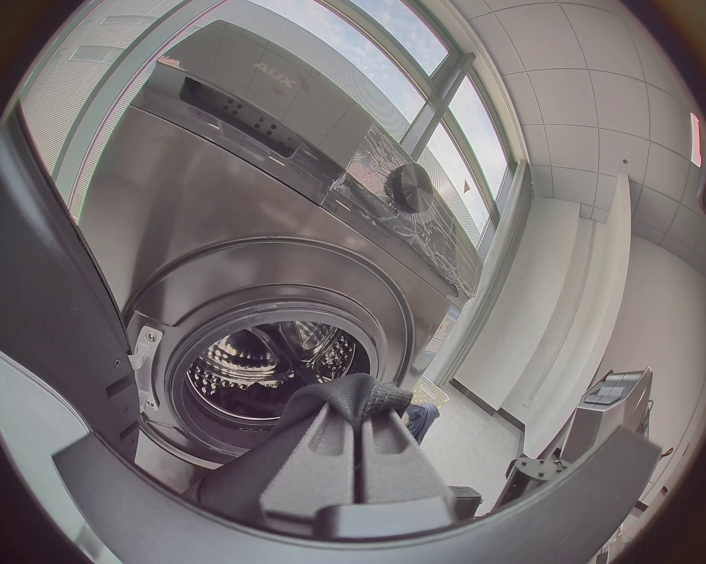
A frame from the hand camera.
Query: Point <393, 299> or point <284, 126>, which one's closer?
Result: point <284, 126>
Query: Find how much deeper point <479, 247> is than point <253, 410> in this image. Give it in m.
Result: 1.483m
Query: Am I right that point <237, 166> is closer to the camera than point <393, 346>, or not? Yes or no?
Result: yes
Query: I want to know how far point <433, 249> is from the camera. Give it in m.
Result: 0.249m
